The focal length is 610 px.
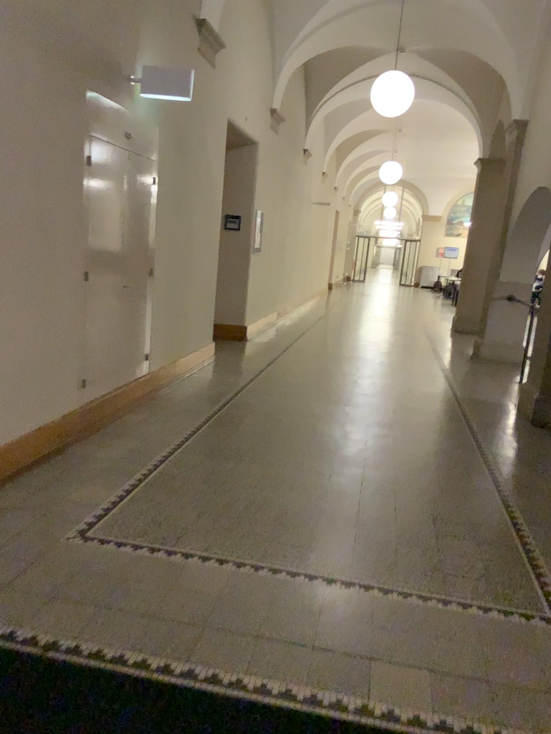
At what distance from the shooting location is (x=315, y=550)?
9.19ft

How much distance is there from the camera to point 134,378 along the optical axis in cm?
491

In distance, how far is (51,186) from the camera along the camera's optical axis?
338cm

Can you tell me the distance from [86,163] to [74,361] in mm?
1235

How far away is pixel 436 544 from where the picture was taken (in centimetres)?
296

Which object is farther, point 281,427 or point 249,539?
point 281,427

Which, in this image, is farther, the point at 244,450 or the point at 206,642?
the point at 244,450

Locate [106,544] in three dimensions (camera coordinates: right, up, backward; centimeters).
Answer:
(-74, -82, -269)

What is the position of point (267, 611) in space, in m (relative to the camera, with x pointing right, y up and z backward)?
(-0.03, -0.96, -2.31)

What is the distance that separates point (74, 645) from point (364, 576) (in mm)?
1206

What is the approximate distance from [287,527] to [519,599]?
1080mm

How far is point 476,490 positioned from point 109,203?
3.02 meters

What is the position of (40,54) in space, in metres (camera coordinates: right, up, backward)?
(-1.21, 1.58, -3.15)

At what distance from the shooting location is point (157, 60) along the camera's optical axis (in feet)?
15.1

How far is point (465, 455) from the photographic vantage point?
14.3 feet

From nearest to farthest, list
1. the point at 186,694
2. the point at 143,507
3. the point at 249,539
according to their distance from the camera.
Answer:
the point at 186,694, the point at 249,539, the point at 143,507

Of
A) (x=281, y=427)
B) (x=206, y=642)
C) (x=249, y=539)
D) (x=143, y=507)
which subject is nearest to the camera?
(x=206, y=642)

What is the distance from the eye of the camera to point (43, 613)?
218 cm

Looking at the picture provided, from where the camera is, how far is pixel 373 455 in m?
4.14

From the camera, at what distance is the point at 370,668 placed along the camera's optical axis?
6.72ft

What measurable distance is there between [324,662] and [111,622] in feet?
2.49

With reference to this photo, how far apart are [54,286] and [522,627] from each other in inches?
115

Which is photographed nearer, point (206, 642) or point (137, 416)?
point (206, 642)
